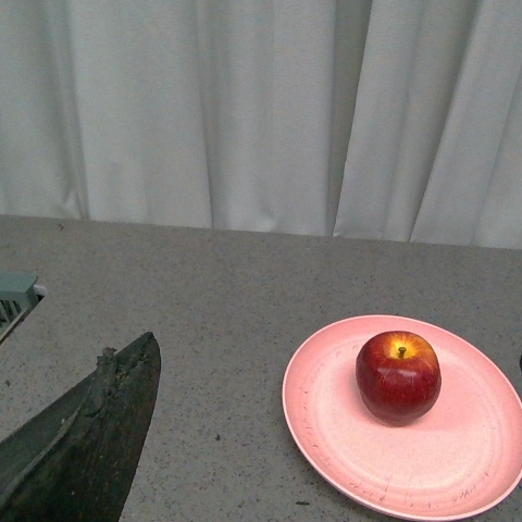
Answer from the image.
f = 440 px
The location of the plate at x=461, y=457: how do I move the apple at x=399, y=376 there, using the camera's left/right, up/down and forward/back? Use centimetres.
right by 5.7 / down by 7.4 / forward by 0.8
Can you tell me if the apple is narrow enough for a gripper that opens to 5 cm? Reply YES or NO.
NO
